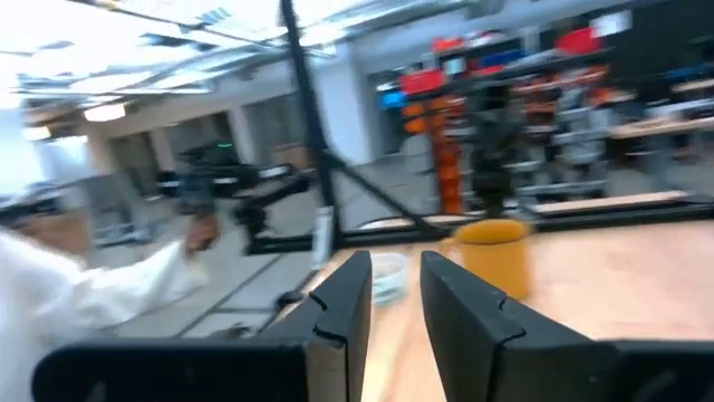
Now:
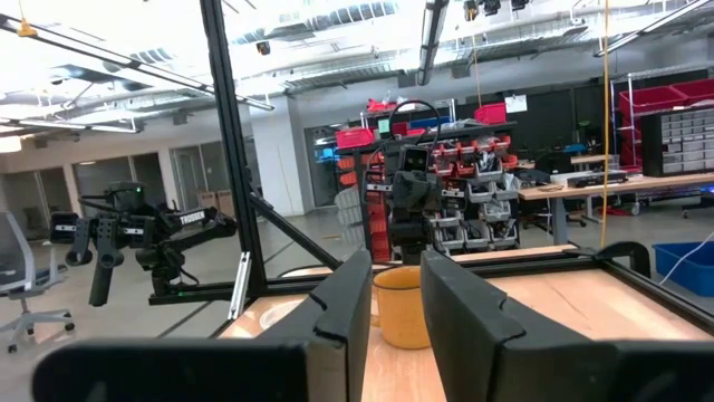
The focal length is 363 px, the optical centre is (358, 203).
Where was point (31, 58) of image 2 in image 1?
[116, 30]
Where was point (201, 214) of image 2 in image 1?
[280, 170]
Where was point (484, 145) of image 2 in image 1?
[570, 79]
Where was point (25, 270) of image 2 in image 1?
[134, 223]
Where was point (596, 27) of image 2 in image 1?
out of view
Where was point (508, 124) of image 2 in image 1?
[601, 52]
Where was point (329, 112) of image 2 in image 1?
[392, 54]
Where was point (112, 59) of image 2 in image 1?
[182, 23]
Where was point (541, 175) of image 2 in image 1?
[639, 109]
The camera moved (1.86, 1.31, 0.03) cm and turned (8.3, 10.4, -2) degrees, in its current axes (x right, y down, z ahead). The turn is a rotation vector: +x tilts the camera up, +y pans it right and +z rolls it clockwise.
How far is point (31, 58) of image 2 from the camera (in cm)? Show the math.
Match in image 1: (116, 30)
Lens distortion: small
Corrected for the turn = (116, 30) rotated by (-8.3, -10.4, 2) degrees = (33, 61)
Disparity in y = 61 - 58 = 3 px, too small to triangulate
Estimated depth ≈ 362.8 cm
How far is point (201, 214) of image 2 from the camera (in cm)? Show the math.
Match in image 1: (280, 170)
Lens distortion: small
Corrected for the turn = (280, 170) rotated by (-8.3, -10.4, 2) degrees = (208, 218)
Disparity in x = 208 - 201 = 7 px, too small to triangulate
Estimated depth ≈ 91.8 cm
